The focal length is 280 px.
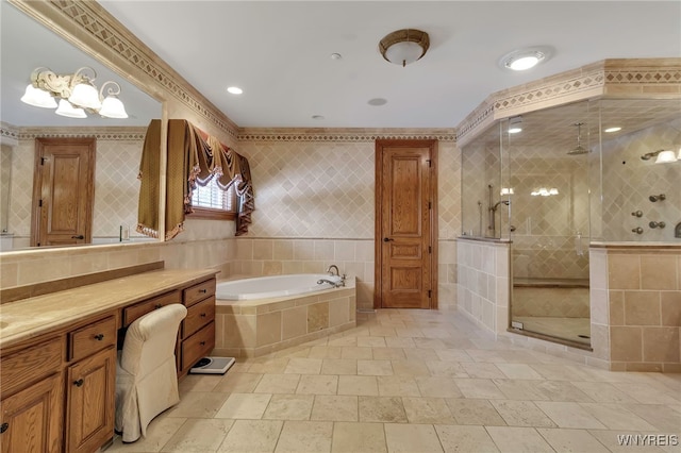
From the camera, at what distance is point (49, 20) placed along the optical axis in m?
1.50

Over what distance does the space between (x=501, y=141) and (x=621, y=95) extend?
98cm

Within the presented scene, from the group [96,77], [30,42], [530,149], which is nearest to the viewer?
[30,42]

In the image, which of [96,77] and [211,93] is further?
[211,93]

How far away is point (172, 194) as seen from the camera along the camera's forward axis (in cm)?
242

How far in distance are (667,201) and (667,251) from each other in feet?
3.55

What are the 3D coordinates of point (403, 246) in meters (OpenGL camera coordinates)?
(0.89, -0.28, -3.92)

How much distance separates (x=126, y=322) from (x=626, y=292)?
140 inches

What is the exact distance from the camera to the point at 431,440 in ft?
4.91

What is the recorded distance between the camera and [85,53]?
170 cm

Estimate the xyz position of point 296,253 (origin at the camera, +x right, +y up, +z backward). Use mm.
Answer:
(-623, -383, -3934)

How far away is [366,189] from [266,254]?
5.51ft

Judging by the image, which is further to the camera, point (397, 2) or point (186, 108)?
point (186, 108)

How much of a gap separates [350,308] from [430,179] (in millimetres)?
2105

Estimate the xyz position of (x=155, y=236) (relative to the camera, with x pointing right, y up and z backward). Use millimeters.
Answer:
(-1537, -84, -2322)

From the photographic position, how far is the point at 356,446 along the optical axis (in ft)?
4.78

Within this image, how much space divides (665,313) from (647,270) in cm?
37

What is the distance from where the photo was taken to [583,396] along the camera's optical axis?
1909 mm

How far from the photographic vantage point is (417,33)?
191 cm

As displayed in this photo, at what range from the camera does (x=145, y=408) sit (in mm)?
1508

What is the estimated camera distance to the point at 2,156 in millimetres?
1335

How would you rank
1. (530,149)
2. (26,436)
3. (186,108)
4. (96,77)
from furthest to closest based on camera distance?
(530,149) → (186,108) → (96,77) → (26,436)
